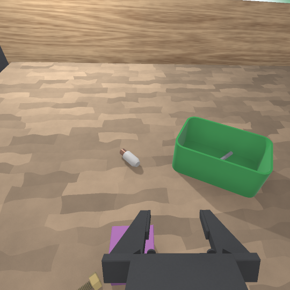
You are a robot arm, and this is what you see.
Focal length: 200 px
Please report the distance between the lens and the bin at (218, 146).
38.3 cm
How far is the spot at pixel (132, 148) from where the picture was taken?
39.5 cm
What's the depth of the plug at (130, 157) in this frame?
35.3 cm
Taking depth into account, what's the distance between the spot at pixel (190, 14) and the bin at (218, 146)?
45.5 cm
How much farther off is the spot at pixel (83, 75) than the spot at pixel (260, 162)?
27.6 cm
Find the distance between the spot at pixel (106, 44) and the camera.
64.9 cm
What depth would a depth sensor at the camera report for the spot at pixel (23, 91)?
54.5 cm
Now determine: the spot at pixel (190, 14) or the spot at pixel (18, 110), which is farther from the camera?
the spot at pixel (190, 14)
